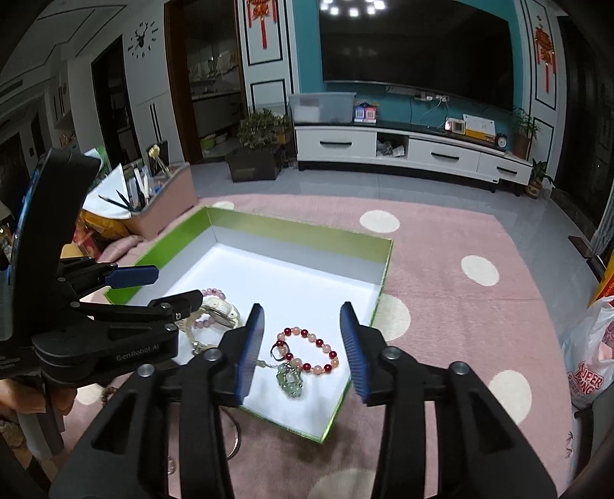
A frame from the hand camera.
Pixel (x=354, y=185) is at a depth of 1.57 meters.
The watch at (x=221, y=309) is at a depth of 0.23 meters.
Pixel (x=251, y=80) is at a depth of 1.66 meters.
Pixel (x=395, y=79) is at a depth of 1.39 meters.
Pixel (x=457, y=199) is at a depth of 1.38 meters.
Pixel (x=417, y=192) is at a depth of 1.47 meters.
